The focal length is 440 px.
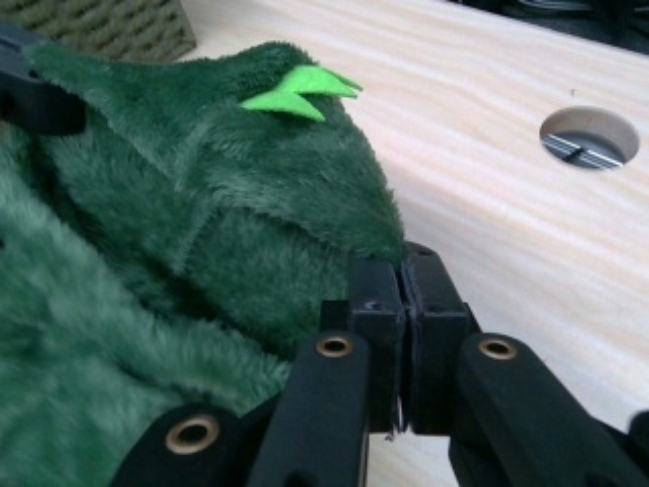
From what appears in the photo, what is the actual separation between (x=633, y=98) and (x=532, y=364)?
0.823ft

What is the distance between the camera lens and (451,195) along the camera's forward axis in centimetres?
22.4

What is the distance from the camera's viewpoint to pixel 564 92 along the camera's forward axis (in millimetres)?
254

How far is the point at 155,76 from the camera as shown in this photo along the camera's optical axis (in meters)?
0.13

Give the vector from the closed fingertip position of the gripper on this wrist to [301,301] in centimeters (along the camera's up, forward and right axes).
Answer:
(-0.8, 0.1, -2.0)

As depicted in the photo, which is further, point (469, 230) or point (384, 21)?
point (384, 21)

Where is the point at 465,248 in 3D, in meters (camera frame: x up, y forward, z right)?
(-0.002, 0.205, 0.067)

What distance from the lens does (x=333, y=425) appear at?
2.08 inches

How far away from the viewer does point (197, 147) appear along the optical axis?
9.5cm

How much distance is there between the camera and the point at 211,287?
0.13 m

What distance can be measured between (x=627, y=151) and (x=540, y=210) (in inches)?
2.84

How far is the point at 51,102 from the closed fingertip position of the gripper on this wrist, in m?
0.11

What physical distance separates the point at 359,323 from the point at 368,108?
0.731 feet

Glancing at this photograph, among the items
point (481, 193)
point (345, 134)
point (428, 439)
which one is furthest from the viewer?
point (481, 193)

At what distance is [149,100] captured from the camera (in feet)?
0.37

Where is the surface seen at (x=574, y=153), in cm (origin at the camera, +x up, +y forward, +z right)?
(5.0, 23.5, 13.8)

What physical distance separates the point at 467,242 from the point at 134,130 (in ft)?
0.51

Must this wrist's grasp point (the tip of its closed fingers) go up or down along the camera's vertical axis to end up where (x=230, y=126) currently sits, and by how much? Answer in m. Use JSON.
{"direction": "up", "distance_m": 0.032}

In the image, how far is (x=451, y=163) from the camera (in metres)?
0.24

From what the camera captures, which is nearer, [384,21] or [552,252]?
[552,252]

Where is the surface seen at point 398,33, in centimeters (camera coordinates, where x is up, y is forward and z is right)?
(15.2, 31.6, 5.4)

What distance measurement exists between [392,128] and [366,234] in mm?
180

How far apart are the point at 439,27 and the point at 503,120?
0.11 m

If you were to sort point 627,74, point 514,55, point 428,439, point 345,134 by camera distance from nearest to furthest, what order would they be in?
point 345,134
point 428,439
point 627,74
point 514,55

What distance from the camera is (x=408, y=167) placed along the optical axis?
0.789 feet

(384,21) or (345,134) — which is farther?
(384,21)

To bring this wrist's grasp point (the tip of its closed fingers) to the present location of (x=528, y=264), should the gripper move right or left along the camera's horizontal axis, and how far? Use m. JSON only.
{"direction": "right", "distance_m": 0.078}
